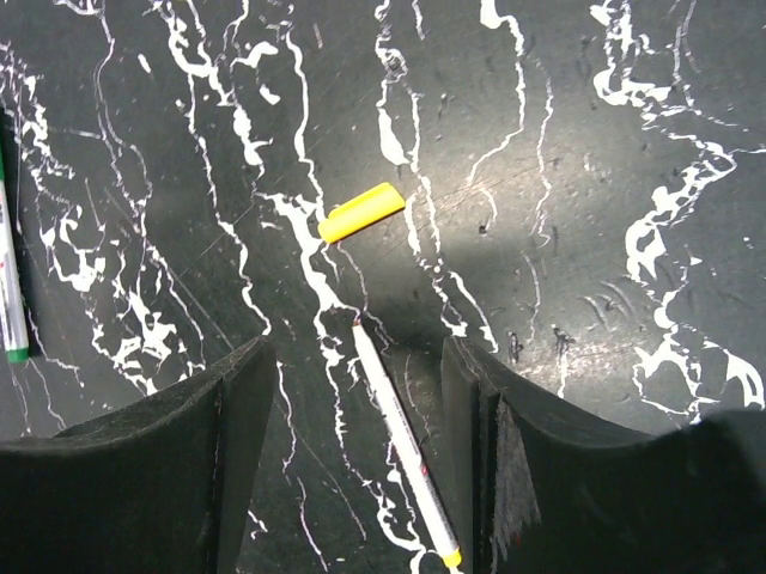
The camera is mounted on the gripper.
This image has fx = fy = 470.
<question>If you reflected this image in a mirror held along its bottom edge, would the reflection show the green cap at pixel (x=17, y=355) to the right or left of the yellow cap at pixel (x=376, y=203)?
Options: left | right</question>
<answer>left</answer>
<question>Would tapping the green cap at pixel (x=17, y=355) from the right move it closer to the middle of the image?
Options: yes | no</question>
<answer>no</answer>
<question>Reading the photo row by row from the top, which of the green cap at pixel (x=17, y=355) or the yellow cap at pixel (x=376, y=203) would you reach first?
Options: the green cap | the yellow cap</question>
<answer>the yellow cap</answer>
